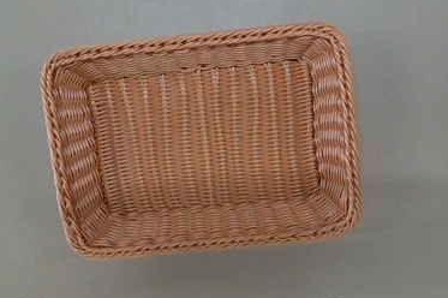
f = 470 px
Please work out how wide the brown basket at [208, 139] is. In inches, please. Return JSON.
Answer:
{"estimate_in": 13.0}
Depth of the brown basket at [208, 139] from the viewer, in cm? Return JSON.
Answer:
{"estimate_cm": 57.9}
